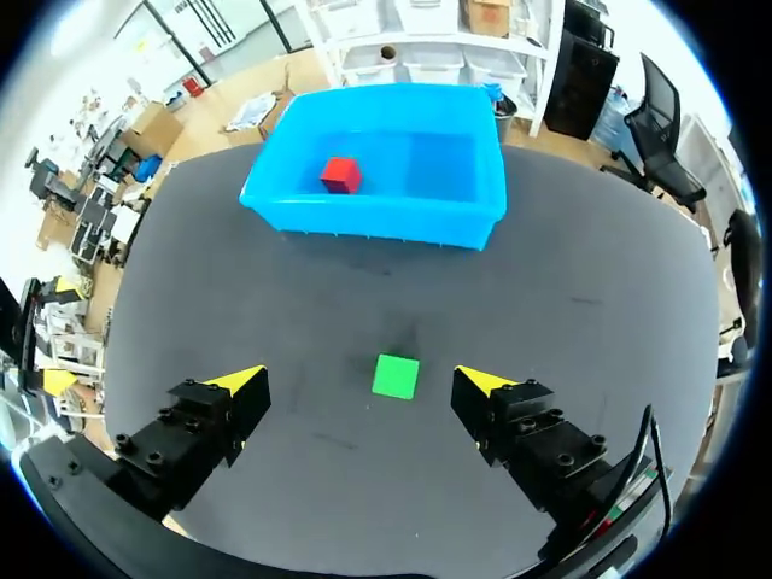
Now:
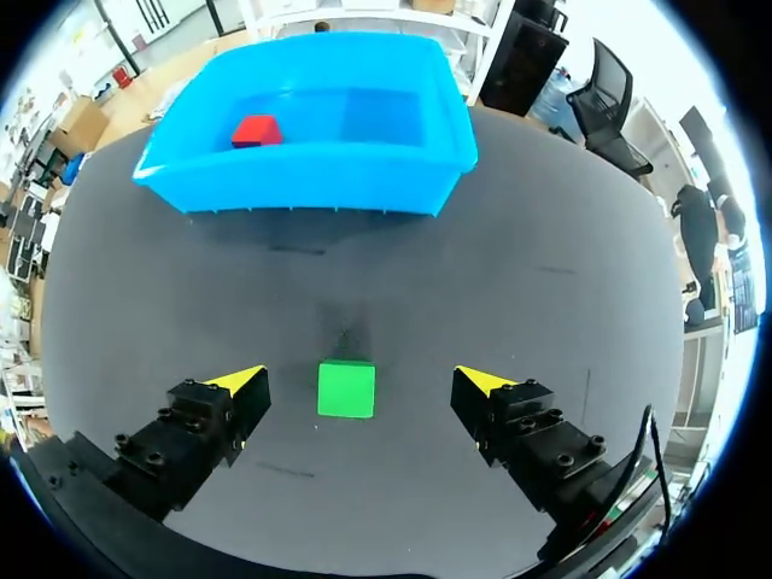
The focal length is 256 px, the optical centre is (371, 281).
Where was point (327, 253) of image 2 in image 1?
[394, 275]
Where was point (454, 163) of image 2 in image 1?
[489, 214]
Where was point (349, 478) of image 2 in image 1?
[384, 454]
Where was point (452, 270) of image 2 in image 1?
[491, 295]
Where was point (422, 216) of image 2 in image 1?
[470, 250]
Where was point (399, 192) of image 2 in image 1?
[451, 231]
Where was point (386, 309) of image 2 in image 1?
[435, 321]
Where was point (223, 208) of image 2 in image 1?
[313, 231]
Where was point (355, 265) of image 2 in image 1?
[415, 286]
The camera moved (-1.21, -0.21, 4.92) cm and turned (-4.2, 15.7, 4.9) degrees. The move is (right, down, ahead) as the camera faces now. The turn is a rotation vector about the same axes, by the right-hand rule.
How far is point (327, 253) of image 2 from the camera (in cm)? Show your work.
Match in image 1: (394, 275)
Lens distortion: small
Without the rotation = (394, 275) rotated by (4.2, -15.7, -4.9) degrees = (322, 257)
Shift in x = 322 - 327 = -5 px, too small to triangulate
Depth by eye ≈ 16.7 cm
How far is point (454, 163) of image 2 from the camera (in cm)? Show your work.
Match in image 1: (489, 214)
Lens distortion: too large to triangulate
Depth by eye ≈ 11.1 cm
